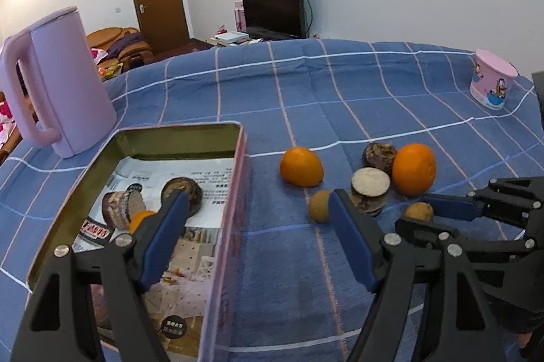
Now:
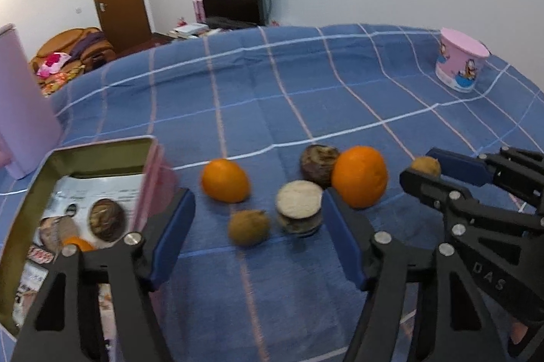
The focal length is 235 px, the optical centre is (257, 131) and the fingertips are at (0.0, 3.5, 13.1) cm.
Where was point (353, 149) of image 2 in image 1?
[409, 146]
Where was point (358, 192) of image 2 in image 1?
[414, 180]
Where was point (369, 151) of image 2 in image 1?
[423, 147]
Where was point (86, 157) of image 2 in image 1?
[153, 139]
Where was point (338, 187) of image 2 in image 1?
[397, 175]
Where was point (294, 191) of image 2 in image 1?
[365, 175]
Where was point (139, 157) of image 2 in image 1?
[213, 143]
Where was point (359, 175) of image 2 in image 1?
[416, 165]
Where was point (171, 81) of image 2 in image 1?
[234, 80]
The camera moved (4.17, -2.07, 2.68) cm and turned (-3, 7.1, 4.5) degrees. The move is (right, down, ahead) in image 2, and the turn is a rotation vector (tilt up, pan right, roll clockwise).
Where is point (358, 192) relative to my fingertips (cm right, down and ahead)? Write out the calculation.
Same point in image 1: (414, 180)
Lens distortion: large, but it mostly cancels out here
With the camera's turn undone = (414, 180) rotated by (3, -7.1, -4.5) degrees = (376, 154)
Shift in y = 154 - 192 = -38 px
Pixels from centre = 154 - 131 = 23 px
Depth = (focal length * move down - pixels from centre * move ahead) / shift = (235 * (-2.07) - 23 * 2.68) / (-38) = (-486.45 - 61.64) / (-38) = -548.09 / (-38) = 14.4 cm
Right of the camera ≈ 6.8 cm
Down from the camera ≈ 4.1 cm
Offset = (right, down, depth) - fingertips = (6.8, 4.1, 14.4) - (0.0, 3.5, 13.1) = (6.8, 0.6, 1.3) cm
Between the fingers? no
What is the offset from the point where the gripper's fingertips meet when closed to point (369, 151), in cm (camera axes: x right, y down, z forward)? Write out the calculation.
Same point in image 1: (423, 147)
Lens distortion: large, but it mostly cancels out here
With the camera's turn undone = (423, 147) rotated by (3, -7.1, -4.5) degrees = (383, 123)
Shift in y = 123 - 151 = -28 px
Pixels from centre = 123 - 131 = -8 px
Depth = (focal length * move down - pixels from centre * move ahead) / shift = (235 * (-2.07) - (-8) * 2.68) / (-28) = (-486.45 - (-21.44)) / (-28) = -465.01 / (-28) = 16.6 cm
Right of the camera ≈ 8.7 cm
Down from the camera ≈ 1.5 cm
Offset = (right, down, depth) - fingertips = (8.7, 1.5, 16.6) - (0.0, 3.5, 13.1) = (8.7, -2.0, 3.5) cm
Between the fingers? no
